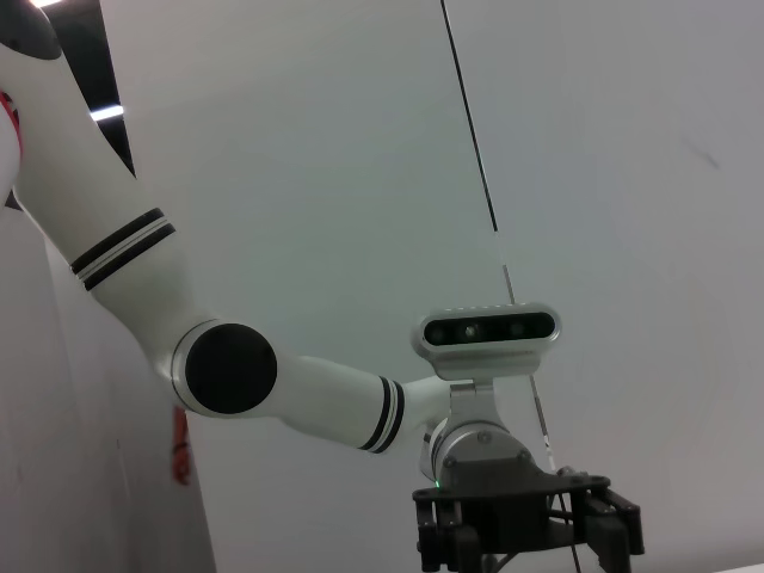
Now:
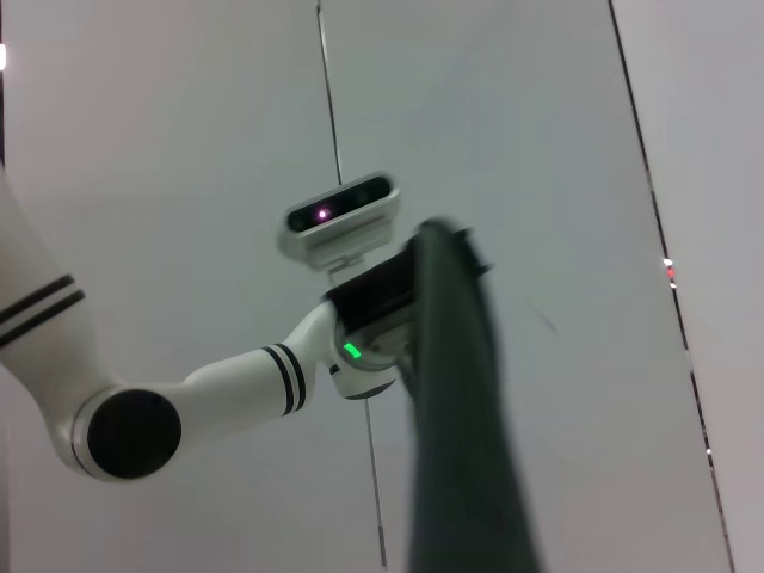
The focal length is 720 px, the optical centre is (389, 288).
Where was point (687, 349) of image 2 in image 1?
out of view
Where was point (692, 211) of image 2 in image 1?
out of view
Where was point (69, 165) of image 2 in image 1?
[173, 63]
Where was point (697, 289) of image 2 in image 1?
out of view
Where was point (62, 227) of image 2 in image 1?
[179, 129]
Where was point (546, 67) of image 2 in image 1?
out of view
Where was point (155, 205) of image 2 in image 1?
[262, 92]
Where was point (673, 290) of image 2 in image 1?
out of view
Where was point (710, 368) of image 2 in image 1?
out of view
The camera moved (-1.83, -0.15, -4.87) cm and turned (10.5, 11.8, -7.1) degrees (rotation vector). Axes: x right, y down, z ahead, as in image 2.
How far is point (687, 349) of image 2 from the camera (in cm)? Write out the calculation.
Match in image 1: out of view, so can't triangulate
Depth by eye ≈ 87.7 cm
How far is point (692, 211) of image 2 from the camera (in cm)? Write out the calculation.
Match in image 1: out of view, so can't triangulate
Depth by eye ≈ 84.8 cm
